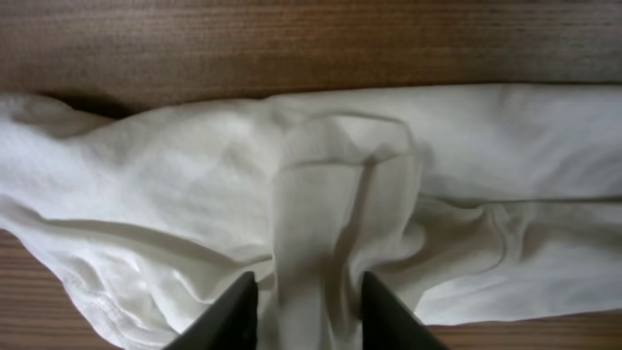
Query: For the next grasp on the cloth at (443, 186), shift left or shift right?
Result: Right.
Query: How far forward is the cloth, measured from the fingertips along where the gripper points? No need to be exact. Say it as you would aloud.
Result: Seven centimetres.
